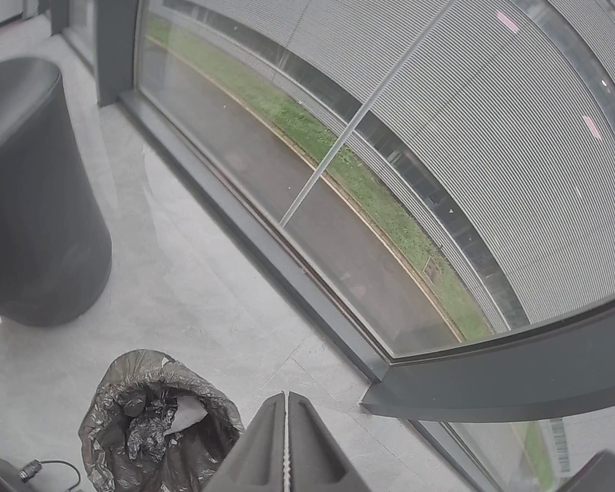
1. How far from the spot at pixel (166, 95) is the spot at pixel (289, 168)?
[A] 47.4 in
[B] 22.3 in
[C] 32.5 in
[B]
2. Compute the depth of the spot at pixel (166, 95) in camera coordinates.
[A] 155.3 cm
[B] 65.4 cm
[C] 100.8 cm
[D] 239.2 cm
[B]
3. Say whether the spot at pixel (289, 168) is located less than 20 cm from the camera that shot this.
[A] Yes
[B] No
[B]
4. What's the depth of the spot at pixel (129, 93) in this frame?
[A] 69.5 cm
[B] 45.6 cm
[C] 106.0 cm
[A]
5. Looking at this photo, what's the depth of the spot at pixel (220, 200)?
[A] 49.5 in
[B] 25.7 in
[B]
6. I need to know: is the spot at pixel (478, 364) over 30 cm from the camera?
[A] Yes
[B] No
[A]
